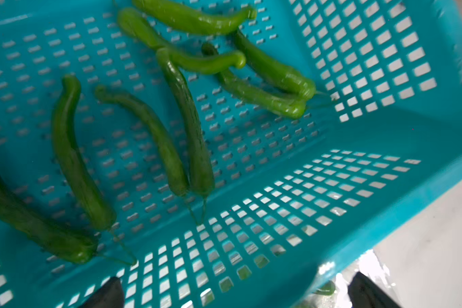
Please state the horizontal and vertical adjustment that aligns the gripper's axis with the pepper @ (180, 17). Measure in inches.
Left: 1.7 in, then up: 3.9 in.
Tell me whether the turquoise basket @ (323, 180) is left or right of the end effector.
Right.
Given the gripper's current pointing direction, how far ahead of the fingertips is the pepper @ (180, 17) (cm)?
15.1 cm.
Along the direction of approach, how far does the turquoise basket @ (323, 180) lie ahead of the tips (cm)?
8.0 cm.
